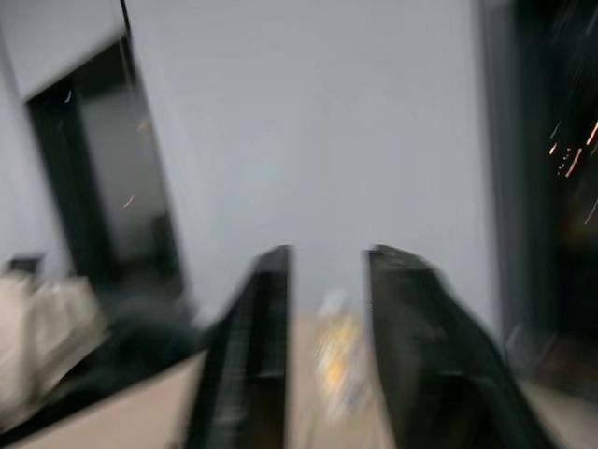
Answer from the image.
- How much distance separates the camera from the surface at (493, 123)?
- about 28.6 inches
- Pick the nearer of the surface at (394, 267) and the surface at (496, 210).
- the surface at (394, 267)
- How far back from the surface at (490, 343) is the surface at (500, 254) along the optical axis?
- about 27.2 inches
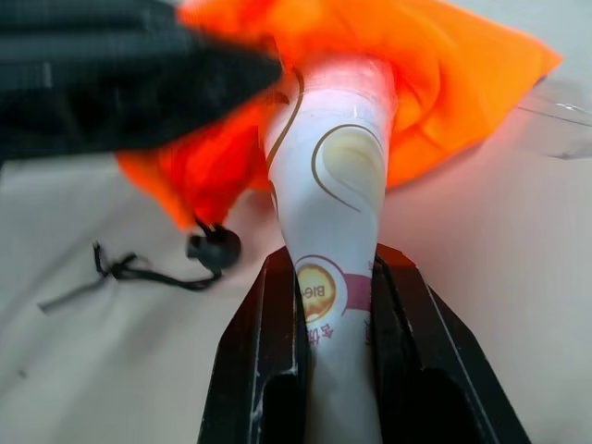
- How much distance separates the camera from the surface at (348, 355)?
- about 2.5 inches
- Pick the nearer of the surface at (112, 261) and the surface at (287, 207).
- the surface at (287, 207)
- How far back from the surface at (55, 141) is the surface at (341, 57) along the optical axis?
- about 1.1 inches
